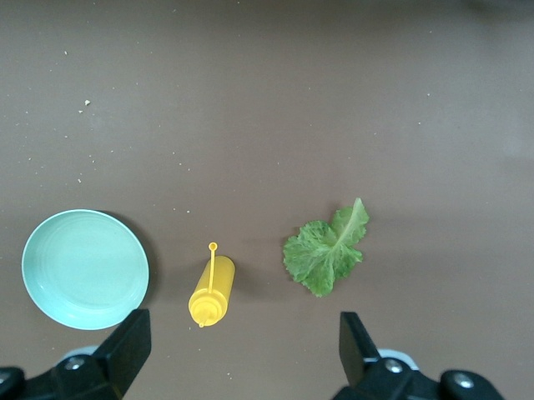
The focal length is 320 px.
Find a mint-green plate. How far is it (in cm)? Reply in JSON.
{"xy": [84, 262], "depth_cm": 52.5}
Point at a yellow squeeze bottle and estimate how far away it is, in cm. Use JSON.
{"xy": [209, 302], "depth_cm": 38.7}
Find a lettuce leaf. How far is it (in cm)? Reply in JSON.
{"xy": [321, 256], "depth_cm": 52.1}
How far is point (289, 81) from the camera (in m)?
0.499
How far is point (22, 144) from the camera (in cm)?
50.2
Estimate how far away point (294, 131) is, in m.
0.510
